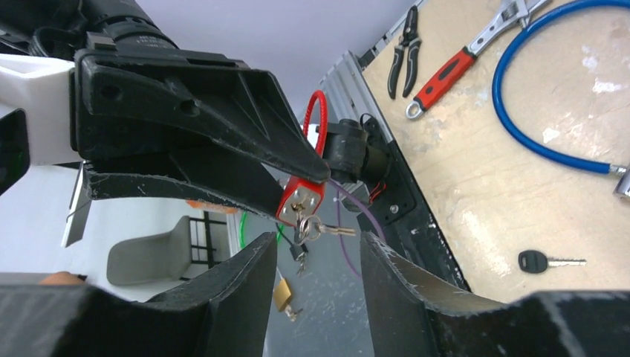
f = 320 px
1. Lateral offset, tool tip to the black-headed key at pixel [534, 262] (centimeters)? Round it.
right: 25 cm
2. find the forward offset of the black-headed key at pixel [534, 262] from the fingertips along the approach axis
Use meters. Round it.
0.10 m
